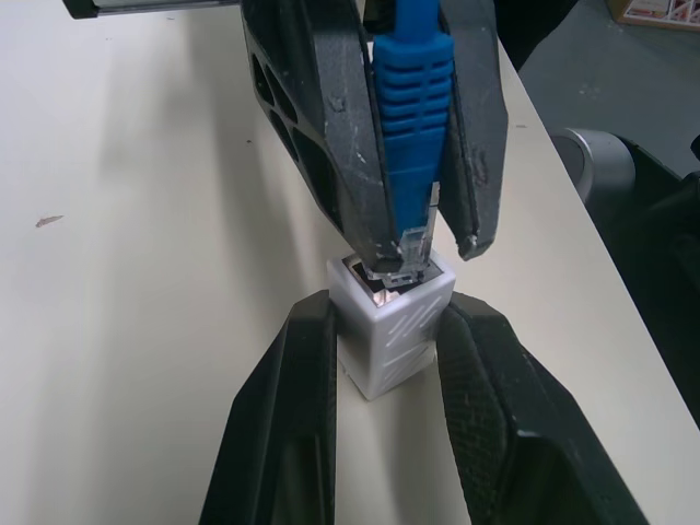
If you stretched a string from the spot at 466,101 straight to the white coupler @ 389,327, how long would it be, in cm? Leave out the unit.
4.2

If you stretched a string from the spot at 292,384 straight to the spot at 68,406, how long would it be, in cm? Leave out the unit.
6.3

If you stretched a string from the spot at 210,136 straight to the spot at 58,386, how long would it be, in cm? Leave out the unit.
9.0

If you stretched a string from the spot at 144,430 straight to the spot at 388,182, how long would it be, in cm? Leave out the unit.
7.8

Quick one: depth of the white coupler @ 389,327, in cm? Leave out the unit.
8.1

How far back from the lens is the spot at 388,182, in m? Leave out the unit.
0.064

